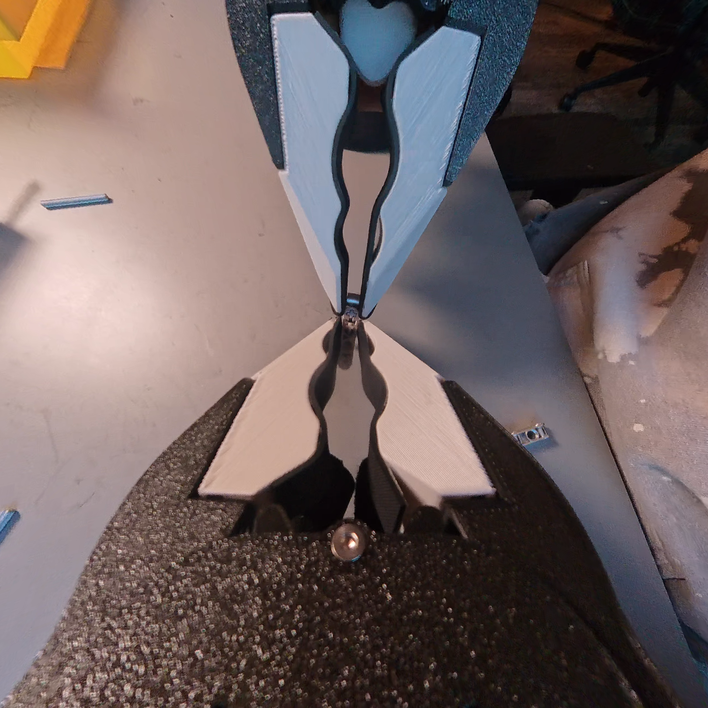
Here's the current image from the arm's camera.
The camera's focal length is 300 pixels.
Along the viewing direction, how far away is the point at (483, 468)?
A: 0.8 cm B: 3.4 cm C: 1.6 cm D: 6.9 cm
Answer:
D
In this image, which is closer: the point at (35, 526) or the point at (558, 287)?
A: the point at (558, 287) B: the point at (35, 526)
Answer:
B
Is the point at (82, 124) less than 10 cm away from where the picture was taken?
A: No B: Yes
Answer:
A
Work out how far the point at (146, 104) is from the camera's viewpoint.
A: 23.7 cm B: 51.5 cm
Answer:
A
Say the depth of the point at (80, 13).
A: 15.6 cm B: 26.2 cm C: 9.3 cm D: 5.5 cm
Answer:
B
